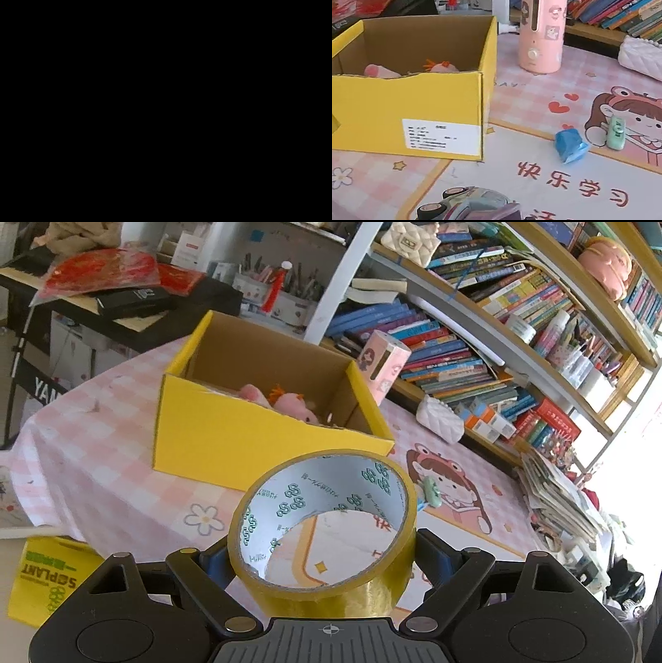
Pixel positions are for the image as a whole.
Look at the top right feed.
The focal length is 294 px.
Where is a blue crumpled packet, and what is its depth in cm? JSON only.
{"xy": [569, 145], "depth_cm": 34.7}
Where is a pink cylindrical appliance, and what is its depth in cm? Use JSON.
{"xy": [542, 27], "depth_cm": 46.9}
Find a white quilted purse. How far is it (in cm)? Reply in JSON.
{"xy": [645, 57], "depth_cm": 50.8}
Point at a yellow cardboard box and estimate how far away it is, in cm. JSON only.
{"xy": [406, 103], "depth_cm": 30.8}
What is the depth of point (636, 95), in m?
0.48
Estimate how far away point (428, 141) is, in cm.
34.1
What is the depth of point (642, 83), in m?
0.52
